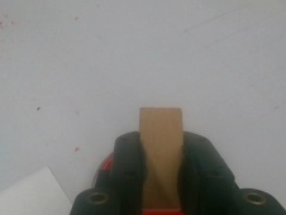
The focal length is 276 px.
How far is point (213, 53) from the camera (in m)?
0.268
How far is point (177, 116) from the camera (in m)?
0.098
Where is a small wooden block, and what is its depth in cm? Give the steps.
Position in the image: (161, 153)
Endpoints: (161, 108), (161, 209)
Apparent size = 209 - 108 = 101 px
Physical size ≈ 3.5 cm
Depth = focal length · physical size / apparent size = 276 · 3.5 / 101 = 9.6 cm
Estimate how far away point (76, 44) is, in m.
0.260
